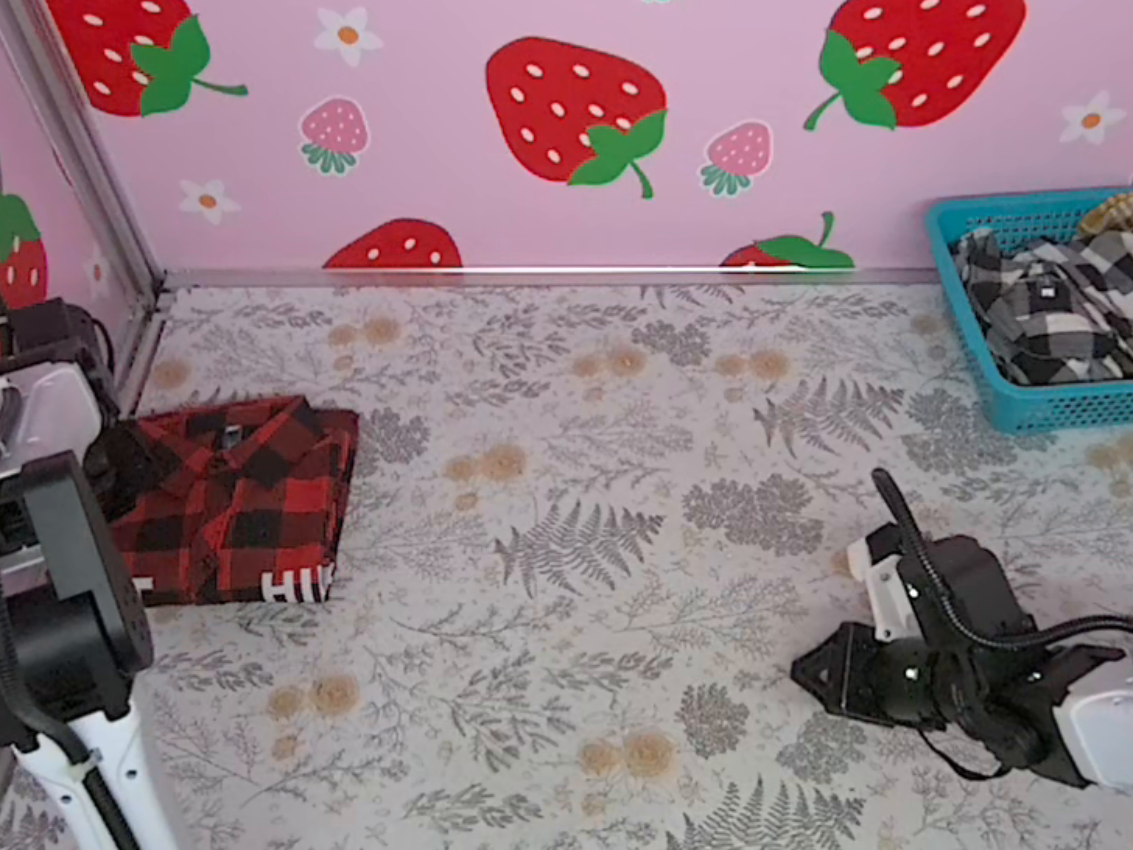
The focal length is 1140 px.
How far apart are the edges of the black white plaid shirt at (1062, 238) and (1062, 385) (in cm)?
17.9
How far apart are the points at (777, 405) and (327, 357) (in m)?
0.462
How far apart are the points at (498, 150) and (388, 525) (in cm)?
39.3
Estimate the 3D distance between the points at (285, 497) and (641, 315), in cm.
41.4
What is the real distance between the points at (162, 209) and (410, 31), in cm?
35.0
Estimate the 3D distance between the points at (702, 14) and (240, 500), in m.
0.602
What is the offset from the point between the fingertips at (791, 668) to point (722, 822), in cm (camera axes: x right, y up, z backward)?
-5.8, -10.8, 4.1
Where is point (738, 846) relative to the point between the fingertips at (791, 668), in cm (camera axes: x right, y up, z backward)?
-4.8, -12.1, 5.3
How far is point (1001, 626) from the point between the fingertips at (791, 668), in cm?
22.6
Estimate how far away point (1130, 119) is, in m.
1.127
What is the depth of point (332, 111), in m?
1.111
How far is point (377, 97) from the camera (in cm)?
110.2
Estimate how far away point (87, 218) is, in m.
1.168
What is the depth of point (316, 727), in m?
0.920
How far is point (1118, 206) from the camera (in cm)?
116.0
